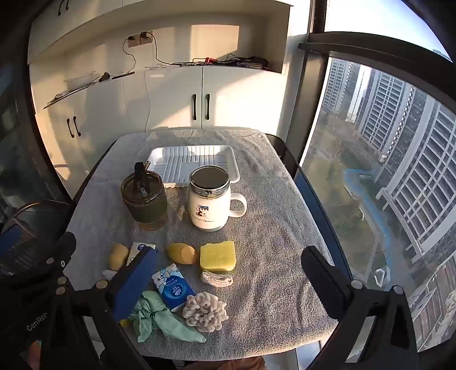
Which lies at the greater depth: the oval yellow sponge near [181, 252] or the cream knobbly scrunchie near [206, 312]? the oval yellow sponge
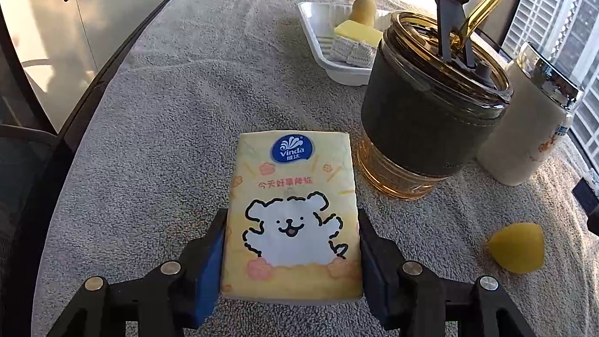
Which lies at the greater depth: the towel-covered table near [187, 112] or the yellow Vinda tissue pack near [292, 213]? the towel-covered table
